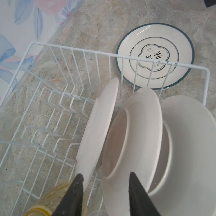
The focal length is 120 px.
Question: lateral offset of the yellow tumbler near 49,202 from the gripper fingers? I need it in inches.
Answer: 3.0 inches to the left.

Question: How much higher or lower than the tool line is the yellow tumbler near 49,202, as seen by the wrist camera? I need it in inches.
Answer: 4.0 inches down.

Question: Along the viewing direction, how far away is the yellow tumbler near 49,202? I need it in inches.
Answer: 6.9 inches.

